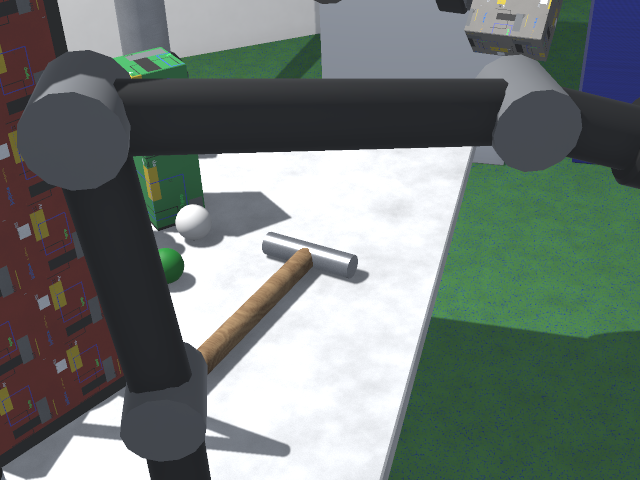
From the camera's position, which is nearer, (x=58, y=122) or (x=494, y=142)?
(x=58, y=122)

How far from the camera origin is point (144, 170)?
97.8 centimetres

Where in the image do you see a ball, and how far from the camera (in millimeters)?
(193, 222), 965 millimeters

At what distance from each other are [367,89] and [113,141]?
0.478 feet

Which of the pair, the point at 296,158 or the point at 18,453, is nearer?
the point at 18,453

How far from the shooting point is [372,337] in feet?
2.715

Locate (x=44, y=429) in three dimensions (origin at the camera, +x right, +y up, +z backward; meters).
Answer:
(-0.192, -0.132, -0.577)

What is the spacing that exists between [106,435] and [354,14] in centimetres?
177.8

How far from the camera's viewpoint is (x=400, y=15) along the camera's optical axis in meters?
2.259

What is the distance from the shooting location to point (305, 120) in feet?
1.484

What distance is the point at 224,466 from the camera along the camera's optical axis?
2.276 ft

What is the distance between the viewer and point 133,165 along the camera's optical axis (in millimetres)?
450

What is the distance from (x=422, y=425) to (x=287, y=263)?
0.774 metres

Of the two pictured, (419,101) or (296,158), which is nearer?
(419,101)

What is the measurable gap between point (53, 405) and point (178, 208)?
1.524 feet

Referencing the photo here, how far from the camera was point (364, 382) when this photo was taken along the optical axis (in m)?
0.773

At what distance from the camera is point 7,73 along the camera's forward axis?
46.5 cm

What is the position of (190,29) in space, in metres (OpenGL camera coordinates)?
(-0.508, 0.825, -3.238)
